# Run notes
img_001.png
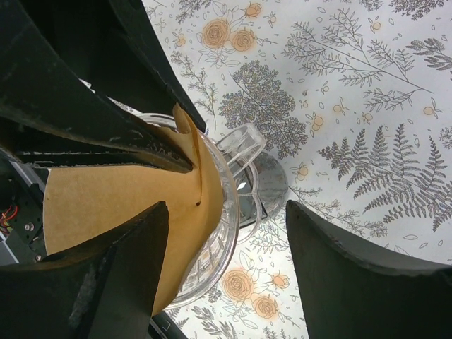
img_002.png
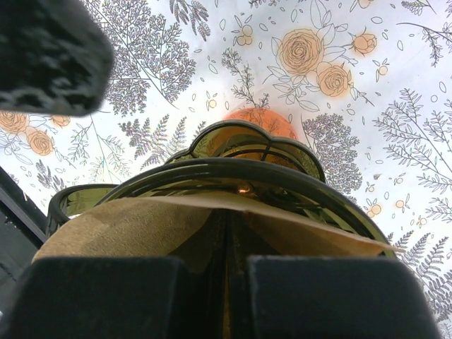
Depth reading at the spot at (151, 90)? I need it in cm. 27.1
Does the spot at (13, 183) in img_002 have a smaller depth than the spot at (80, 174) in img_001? Nope
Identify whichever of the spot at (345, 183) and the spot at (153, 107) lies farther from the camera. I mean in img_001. spot at (345, 183)
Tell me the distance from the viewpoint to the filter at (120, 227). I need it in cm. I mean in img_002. 8.0
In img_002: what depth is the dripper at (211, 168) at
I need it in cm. 7.9
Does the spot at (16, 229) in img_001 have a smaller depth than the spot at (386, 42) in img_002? Nope
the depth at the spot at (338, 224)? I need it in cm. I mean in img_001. 31.0
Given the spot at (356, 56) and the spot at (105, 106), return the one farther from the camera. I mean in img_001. spot at (356, 56)
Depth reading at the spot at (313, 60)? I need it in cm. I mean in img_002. 25.1
